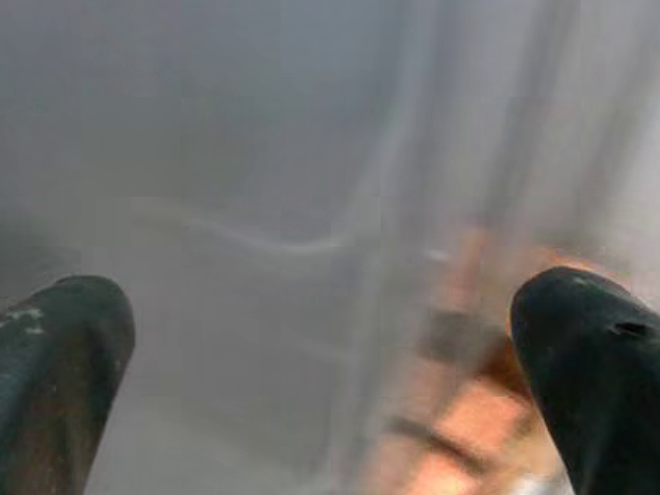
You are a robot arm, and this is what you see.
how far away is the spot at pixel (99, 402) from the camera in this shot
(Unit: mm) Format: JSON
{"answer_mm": 84}

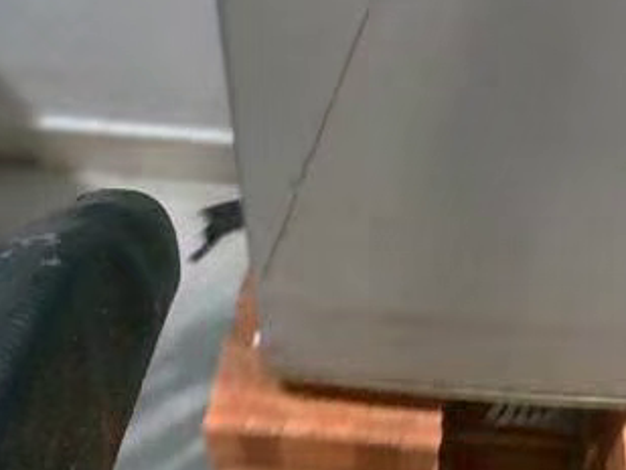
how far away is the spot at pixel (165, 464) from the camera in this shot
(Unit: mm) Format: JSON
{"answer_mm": 935}

